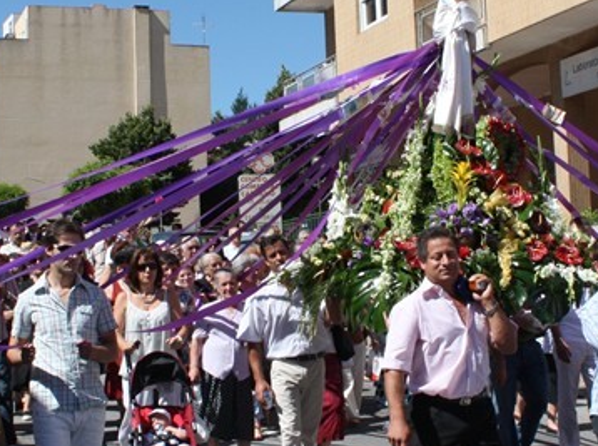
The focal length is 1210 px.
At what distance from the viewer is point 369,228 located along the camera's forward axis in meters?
7.69

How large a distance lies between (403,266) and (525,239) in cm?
75

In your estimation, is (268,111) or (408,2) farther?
(408,2)

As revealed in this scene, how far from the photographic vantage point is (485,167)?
743cm

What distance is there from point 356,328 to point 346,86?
61.9 inches

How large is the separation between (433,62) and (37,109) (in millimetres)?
61117

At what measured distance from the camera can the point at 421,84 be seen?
771 centimetres

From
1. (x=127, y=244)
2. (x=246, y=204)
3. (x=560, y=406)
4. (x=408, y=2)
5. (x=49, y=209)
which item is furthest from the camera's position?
(x=408, y=2)

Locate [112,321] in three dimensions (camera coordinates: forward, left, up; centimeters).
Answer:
(711, 107, -57)

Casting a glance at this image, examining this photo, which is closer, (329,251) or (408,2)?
(329,251)

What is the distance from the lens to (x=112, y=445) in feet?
39.0

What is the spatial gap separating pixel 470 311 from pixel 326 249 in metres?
1.58

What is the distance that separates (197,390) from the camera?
10952mm

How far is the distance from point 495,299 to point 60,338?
7.90ft

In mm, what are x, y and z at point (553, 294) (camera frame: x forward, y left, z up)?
(7165, -1520, -429)

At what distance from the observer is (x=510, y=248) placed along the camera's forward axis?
23.2 feet

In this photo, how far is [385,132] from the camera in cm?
789

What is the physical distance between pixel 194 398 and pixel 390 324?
3536 mm

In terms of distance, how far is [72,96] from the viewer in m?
67.4

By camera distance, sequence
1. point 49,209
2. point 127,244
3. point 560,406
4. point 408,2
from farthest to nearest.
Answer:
point 408,2 > point 127,244 > point 560,406 > point 49,209

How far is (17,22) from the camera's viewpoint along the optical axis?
70.9m

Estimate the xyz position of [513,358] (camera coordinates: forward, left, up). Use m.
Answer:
(9.50, -1.69, -1.07)
